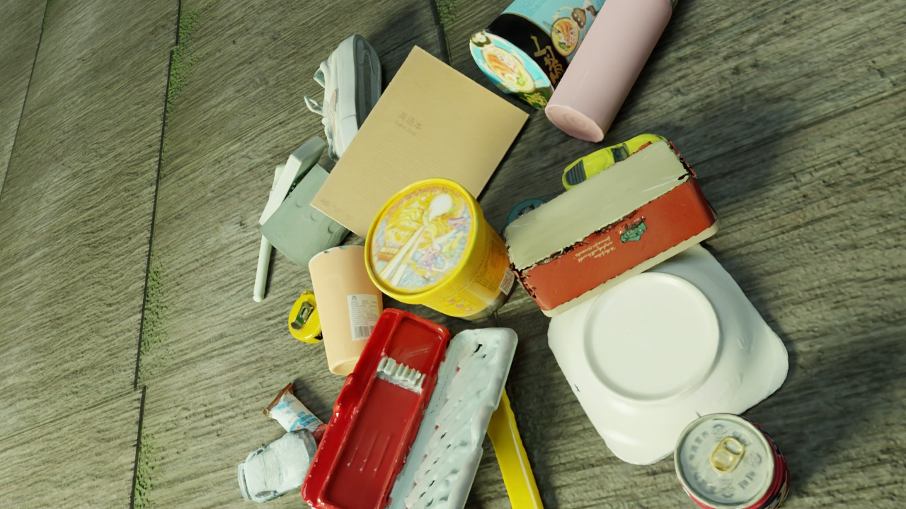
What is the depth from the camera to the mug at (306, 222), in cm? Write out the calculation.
Opposite edges: (328, 173), (268, 240)
Physical size parallel to the image plane ≈ 10.8 cm
Size in pixels = sqrt((328 - 268)^2 + (240 - 173)^2) = 90 px
Focal length ≈ 650 px
Depth = focal length * physical size / size in pixels = 650 * 10.8 / 90 = 78.0 cm
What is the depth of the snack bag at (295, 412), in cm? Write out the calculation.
Opposite edges: (275, 397), (321, 437)
Physical size parallel to the image plane ≈ 6.6 cm
Size in pixels = sqrt((321 - 275)^2 + (437 - 397)^2) = 61 px
Depth = focal length * physical size / size in pixels = 650 * 6.6 / 61 = 70.3 cm
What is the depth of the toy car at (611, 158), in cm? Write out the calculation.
Opposite edges: (563, 185), (660, 135)
Physical size parallel to the image plane ≈ 10.4 cm
Size in pixels = sqrt((660 - 563)^2 + (185 - 135)^2) = 109 px
Depth = focal length * physical size / size in pixels = 650 * 10.4 / 109 = 62.0 cm
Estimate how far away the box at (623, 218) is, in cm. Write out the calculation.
Opposite edges: (512, 270), (696, 173)
Physical size parallel to the image plane ≈ 18.0 cm
Size in pixels = sqrt((696 - 512)^2 + (270 - 173)^2) = 208 px
Depth = focal length * physical size / size in pixels = 650 * 18.0 / 208 = 56.2 cm
